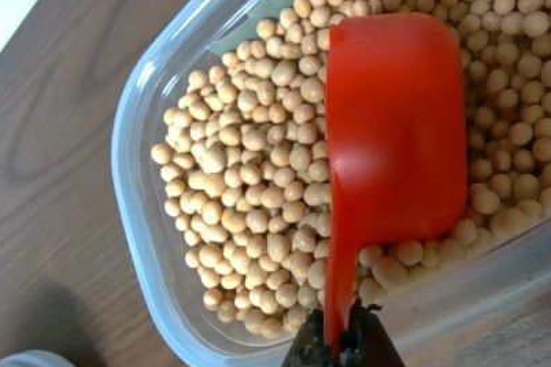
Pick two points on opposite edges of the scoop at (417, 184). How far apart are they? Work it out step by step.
True size: about 3.3 cm
Edges: (332, 184), (465, 185)
Apparent size = sqrt((465 - 332)^2 + (185 - 184)^2) = 133 px
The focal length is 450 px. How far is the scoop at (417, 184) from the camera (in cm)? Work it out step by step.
Distance from the camera = focal length * true size / apparent size = 450 * 3.3 / 133 = 11.2 cm
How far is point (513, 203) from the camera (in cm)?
12.1
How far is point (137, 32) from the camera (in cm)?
27.6
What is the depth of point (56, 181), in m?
0.307
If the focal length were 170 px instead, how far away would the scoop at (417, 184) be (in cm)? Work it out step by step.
Distance from the camera = focal length * true size / apparent size = 170 * 3.3 / 133 = 4.2 cm
